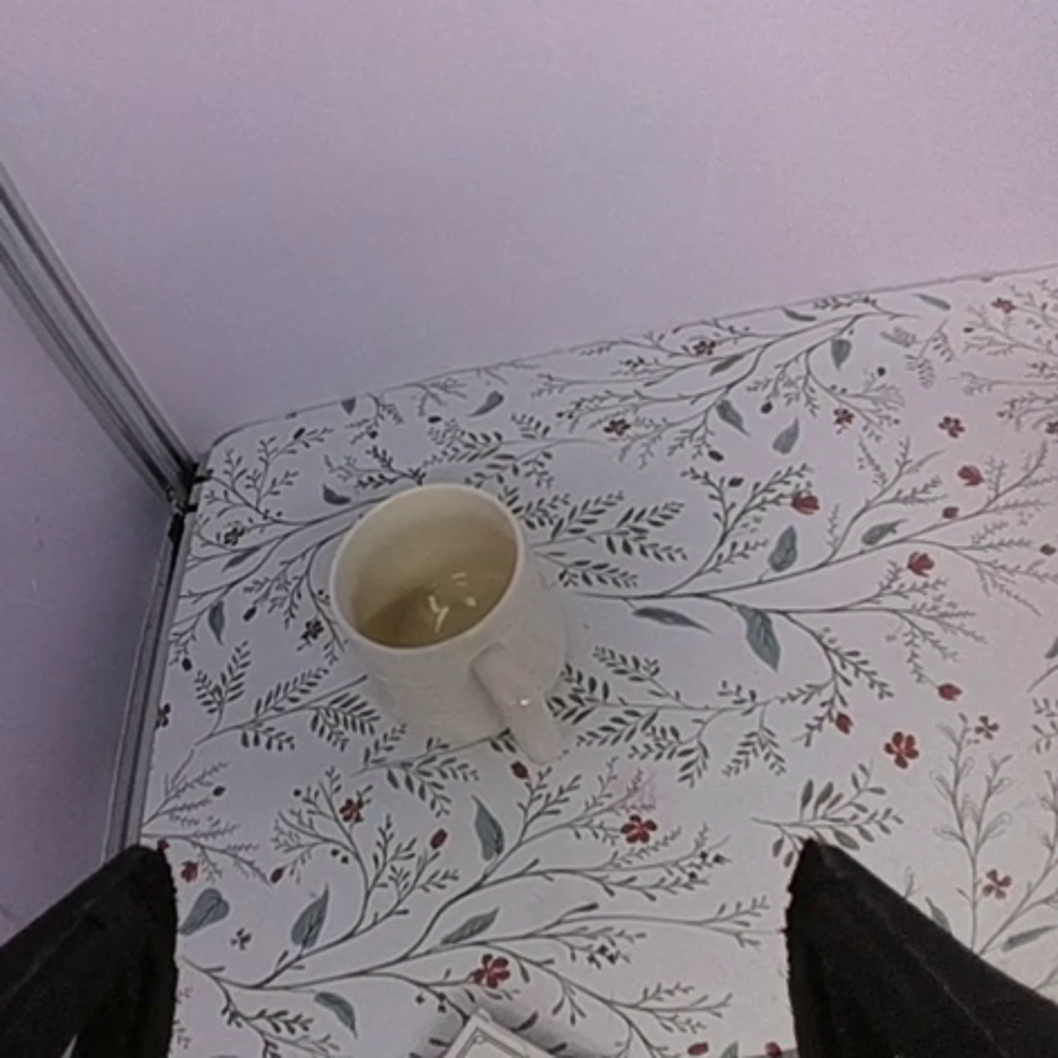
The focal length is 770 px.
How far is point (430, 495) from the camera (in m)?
0.36
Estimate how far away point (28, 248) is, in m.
0.41
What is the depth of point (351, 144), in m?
0.41
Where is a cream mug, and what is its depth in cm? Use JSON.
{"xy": [448, 609], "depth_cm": 39.9}
